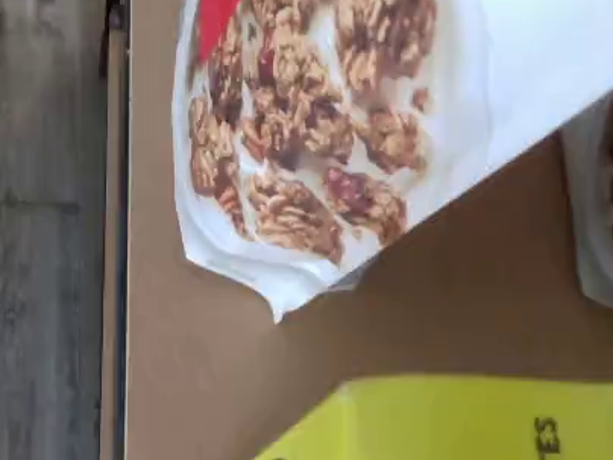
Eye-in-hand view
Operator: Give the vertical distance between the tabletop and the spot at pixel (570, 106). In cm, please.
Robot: It's 14.4 cm up.
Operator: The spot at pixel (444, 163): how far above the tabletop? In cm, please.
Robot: Its height is 10.9 cm.
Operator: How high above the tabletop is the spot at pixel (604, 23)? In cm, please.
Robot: It's 15.7 cm up.
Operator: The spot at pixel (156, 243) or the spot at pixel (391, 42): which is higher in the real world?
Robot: The spot at pixel (391, 42) is higher.
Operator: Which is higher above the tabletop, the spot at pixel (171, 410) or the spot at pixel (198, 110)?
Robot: It's the spot at pixel (198, 110).
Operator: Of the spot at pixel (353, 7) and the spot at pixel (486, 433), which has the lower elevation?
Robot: The spot at pixel (353, 7) is lower.
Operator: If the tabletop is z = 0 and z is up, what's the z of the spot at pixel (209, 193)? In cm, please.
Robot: Its height is 3.3 cm.
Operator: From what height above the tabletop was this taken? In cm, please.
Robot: The camera is at 26.2 cm.
